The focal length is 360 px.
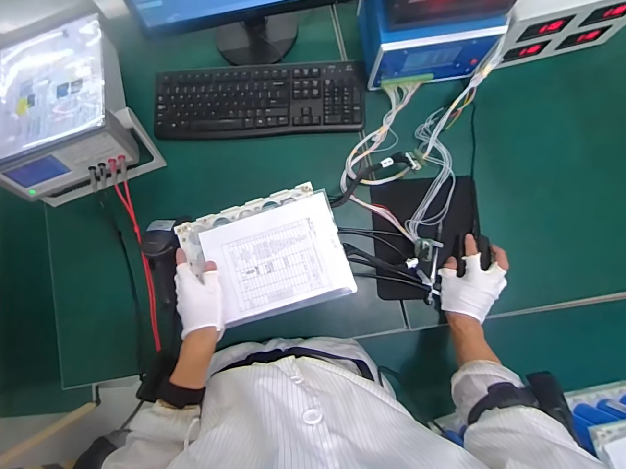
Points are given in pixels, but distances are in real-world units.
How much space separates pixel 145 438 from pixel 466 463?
1.193 ft

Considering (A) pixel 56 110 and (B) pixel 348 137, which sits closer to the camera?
(A) pixel 56 110

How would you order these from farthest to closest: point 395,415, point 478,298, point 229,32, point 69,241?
point 229,32 > point 69,241 > point 478,298 > point 395,415

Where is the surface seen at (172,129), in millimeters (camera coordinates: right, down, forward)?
(-300, -223, 738)

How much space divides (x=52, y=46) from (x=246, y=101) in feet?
1.244

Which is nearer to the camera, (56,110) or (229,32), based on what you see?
(56,110)

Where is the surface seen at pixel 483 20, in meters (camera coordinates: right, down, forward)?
(0.274, -0.350, 0.625)

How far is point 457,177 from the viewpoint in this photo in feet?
2.416

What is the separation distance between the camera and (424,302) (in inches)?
28.25

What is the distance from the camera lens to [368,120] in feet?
2.520

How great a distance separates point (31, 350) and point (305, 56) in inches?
55.45

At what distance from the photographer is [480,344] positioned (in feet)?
2.015

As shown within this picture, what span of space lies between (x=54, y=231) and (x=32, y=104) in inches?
10.65

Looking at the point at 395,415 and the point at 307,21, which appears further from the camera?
the point at 307,21

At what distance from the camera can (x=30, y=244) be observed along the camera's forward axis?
1.259m

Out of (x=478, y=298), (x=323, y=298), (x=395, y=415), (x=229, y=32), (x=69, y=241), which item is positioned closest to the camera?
(x=395, y=415)

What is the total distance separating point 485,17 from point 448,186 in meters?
0.286

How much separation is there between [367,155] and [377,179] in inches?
2.09

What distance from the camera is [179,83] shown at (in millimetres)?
745

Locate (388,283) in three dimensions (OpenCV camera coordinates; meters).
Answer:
(0.142, 0.094, 0.718)

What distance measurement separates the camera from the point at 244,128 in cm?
73.8

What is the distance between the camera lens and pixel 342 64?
76.4cm

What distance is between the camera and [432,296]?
2.331 ft
